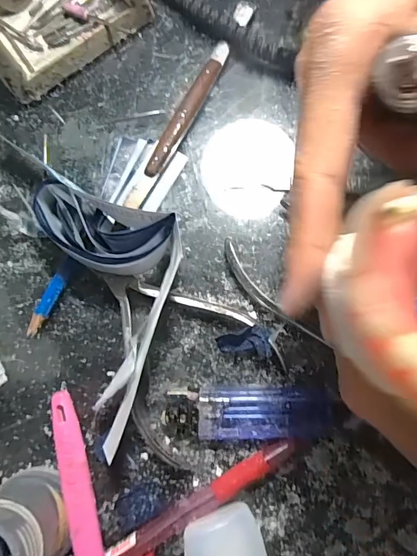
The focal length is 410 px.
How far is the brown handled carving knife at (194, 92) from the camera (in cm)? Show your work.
Edges: (253, 5), (151, 178)
Actual size parallel to the image plane ≈ 12.2 cm
Size in pixels = √((253 - 151)² + (178 - 5)²) = 201 px
Distance from the camera = focal length × actual size / size in pixels = 410 × 12.2 / 201 = 24.9 cm
